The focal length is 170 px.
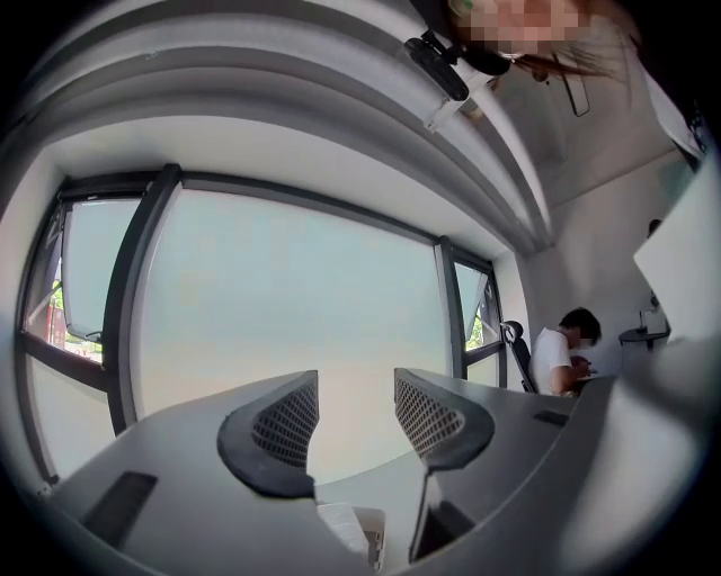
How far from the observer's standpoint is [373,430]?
0.65 m

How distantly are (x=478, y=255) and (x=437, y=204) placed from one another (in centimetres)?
95.8

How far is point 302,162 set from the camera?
581 mm

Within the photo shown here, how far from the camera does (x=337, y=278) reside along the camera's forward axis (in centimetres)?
77.5

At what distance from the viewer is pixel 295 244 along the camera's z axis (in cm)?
72.2

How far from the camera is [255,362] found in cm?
52.9

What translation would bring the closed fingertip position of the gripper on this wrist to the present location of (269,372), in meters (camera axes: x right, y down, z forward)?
(-0.330, 0.258, 0.433)

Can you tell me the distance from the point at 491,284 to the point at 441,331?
38.94 inches

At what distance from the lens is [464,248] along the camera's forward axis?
129.8cm

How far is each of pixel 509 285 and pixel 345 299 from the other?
162.3 centimetres

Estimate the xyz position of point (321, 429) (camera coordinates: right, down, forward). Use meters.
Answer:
(-0.146, 0.568, 0.558)

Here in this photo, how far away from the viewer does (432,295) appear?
1.05 metres

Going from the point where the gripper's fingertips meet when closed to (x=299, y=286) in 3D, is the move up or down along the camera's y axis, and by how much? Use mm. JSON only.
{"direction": "up", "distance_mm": 60}

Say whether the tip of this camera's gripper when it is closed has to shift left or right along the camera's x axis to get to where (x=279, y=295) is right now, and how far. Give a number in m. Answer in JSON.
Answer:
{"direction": "left", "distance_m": 0.317}

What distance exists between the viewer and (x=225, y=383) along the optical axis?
18.12 inches

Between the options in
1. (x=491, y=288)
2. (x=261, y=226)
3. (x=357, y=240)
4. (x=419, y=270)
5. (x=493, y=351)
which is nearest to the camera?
(x=261, y=226)

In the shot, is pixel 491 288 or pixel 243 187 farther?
pixel 491 288

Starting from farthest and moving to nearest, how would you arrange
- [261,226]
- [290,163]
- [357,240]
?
1. [357,240]
2. [261,226]
3. [290,163]

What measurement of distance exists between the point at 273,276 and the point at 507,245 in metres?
1.85

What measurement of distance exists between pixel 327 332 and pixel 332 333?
25mm

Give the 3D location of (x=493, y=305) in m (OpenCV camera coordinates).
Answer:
(1.348, 0.174, 1.421)

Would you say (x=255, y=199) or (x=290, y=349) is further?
(x=255, y=199)

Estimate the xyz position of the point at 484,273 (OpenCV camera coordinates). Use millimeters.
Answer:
(1299, -145, 1504)

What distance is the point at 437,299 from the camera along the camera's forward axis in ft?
3.51

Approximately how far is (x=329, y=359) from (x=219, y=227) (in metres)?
0.72

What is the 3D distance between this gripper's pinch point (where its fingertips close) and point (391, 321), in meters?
0.77
